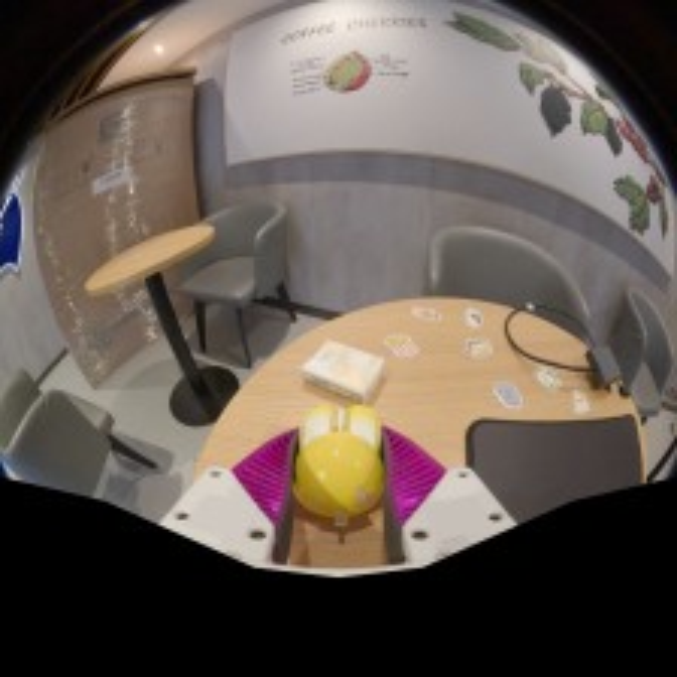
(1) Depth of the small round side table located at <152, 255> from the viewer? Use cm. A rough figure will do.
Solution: About 65cm.
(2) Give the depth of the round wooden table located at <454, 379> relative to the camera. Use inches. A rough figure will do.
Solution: 10in.
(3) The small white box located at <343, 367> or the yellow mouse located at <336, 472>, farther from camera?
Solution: I'd go with the small white box.
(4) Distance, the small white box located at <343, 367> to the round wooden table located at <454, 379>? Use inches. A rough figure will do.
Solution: Roughly 5in in a straight line.
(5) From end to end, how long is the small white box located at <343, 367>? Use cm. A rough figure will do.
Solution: Around 7cm, longest side.
